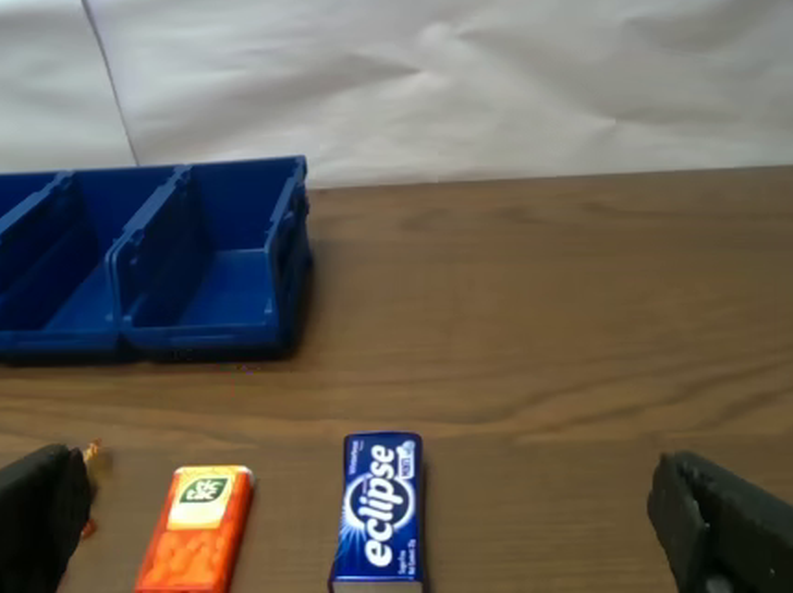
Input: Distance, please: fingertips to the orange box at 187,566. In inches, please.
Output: Estimated at 7.8 in.
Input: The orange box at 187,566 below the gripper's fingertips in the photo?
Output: Yes.
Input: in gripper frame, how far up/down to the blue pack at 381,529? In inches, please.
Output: You'd move 5.4 in down.
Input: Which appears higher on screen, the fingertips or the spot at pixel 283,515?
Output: The fingertips are higher in the image.
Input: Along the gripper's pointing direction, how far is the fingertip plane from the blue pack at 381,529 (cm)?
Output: Looks like 9.2 cm.
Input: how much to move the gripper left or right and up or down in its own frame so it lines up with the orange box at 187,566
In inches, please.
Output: You'd move 3.2 in left and 6.2 in down.
